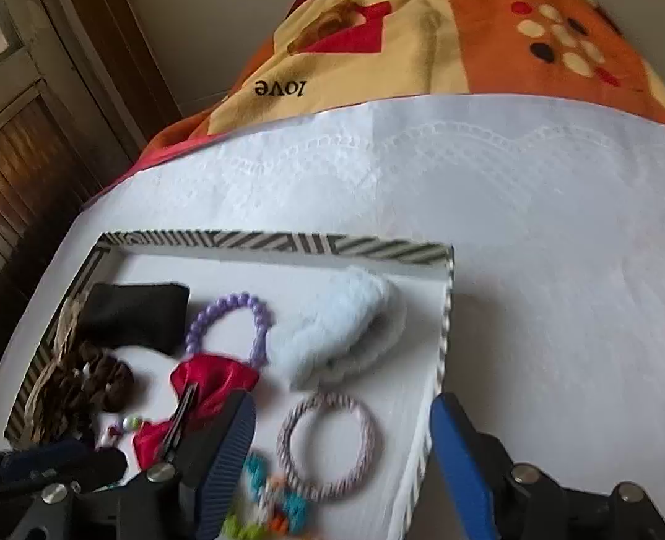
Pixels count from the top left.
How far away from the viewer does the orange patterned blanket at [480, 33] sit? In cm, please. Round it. 33 cm
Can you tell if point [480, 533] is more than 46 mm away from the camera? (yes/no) yes
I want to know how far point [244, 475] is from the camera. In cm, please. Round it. 20 cm
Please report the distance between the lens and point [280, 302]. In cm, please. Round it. 27 cm
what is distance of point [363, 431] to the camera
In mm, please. 195 mm
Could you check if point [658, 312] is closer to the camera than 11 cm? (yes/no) no
